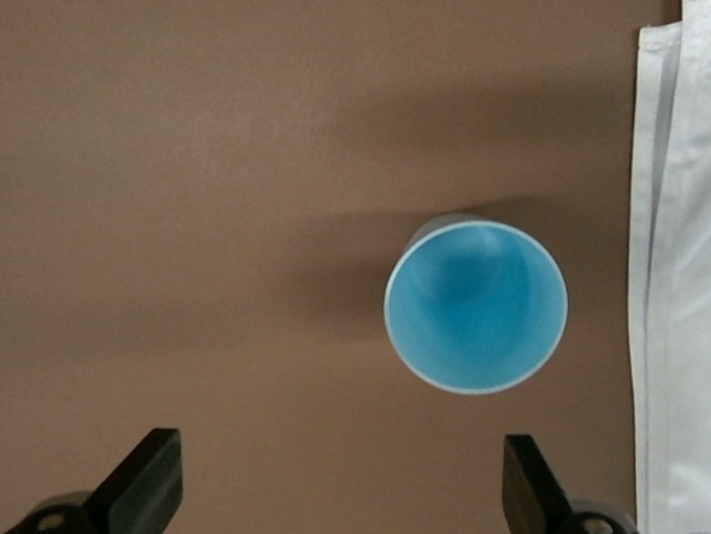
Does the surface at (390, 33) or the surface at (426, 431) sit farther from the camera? surface at (426, 431)
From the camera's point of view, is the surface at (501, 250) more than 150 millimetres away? Yes
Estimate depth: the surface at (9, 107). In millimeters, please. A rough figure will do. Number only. 306
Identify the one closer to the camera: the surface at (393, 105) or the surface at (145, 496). surface at (145, 496)
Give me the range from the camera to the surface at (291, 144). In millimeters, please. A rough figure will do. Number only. 300
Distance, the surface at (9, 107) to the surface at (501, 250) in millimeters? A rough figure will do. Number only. 284
